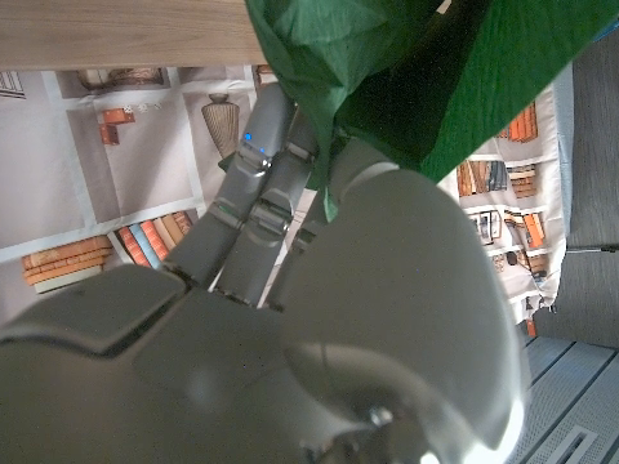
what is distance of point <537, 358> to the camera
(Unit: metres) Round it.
1.73 m
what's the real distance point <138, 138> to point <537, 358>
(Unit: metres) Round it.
2.28 m
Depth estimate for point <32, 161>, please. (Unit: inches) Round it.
18 in
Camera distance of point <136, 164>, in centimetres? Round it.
53 cm
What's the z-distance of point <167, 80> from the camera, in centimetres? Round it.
56 cm
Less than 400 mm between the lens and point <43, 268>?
no
